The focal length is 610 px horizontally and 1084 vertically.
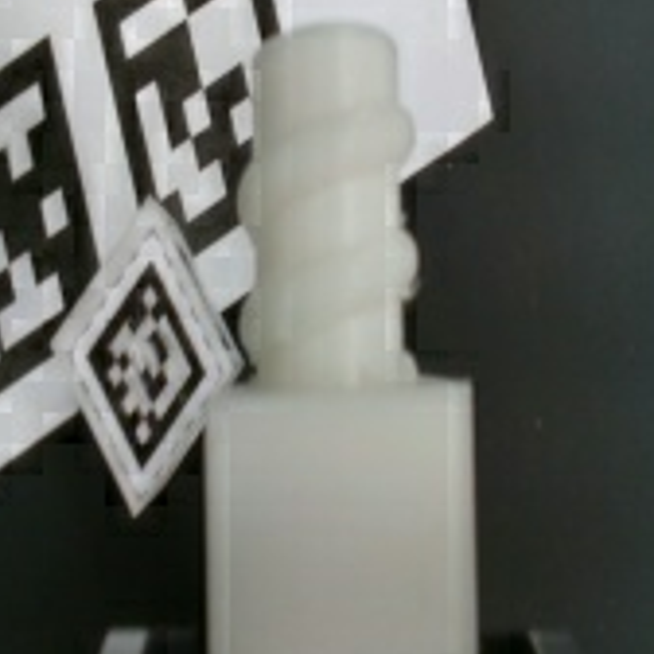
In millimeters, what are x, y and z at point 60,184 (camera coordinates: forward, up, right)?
(172, 23, -76)

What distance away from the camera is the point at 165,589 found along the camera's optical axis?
0.17m

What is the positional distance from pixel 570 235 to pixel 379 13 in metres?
0.06

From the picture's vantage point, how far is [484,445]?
0.573ft

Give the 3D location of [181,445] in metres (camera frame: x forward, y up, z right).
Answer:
(0.144, -0.016, -0.034)

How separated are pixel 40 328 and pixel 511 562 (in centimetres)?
13.8

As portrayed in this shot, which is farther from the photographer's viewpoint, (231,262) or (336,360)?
(231,262)

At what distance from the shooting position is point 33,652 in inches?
6.67

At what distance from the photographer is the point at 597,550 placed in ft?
0.58

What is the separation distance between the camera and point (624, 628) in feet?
0.57

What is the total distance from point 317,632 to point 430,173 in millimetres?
115

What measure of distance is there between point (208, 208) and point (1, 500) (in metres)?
0.07

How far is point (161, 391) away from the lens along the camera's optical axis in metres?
0.14

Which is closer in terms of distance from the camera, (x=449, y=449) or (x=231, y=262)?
(x=449, y=449)

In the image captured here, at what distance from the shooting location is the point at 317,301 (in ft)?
0.26

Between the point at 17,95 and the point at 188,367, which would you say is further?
the point at 17,95

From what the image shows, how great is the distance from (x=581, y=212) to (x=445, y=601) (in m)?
0.12

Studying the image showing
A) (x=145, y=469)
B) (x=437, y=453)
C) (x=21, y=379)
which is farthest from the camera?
(x=21, y=379)

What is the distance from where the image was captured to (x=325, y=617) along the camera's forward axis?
0.244ft

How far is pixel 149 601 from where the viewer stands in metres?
0.17

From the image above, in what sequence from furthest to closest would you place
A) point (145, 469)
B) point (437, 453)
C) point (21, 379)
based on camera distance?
point (21, 379), point (145, 469), point (437, 453)

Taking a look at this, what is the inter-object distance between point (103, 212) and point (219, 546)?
114 millimetres

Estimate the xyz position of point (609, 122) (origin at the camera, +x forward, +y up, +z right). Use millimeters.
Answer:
(178, 32, 79)
